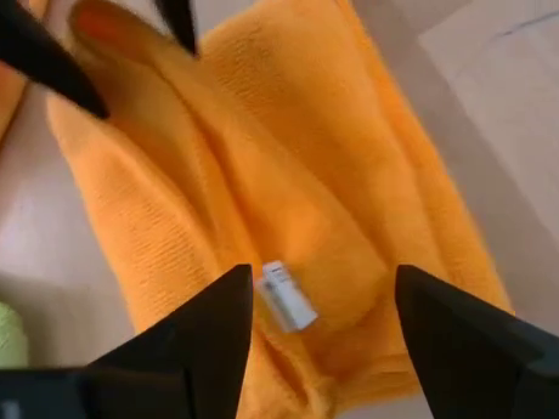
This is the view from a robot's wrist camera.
[request] For the fingertips to meet the white care label located at (284, 298), what sideways, vertical and forward/back shift is required?
[reply] Move 0.012 metres to the left, 0.009 metres down and 0.009 metres forward.
[request] Would you say the orange towel located at (258, 162) is left or right of the gripper?
[reply] Left, as far as I can tell.
[request] Robot, how far forward along the gripper's pointing direction is the orange towel located at (258, 162) from your fingertips?
[reply] About 0.030 metres, forward only.
